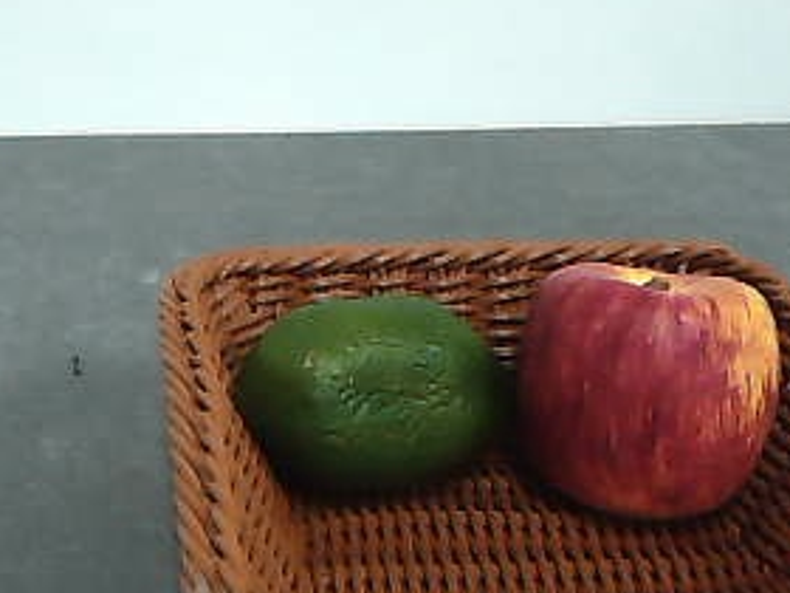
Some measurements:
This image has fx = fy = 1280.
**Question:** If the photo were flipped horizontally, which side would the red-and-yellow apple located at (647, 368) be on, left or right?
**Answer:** left

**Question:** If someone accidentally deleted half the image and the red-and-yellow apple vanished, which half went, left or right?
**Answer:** right

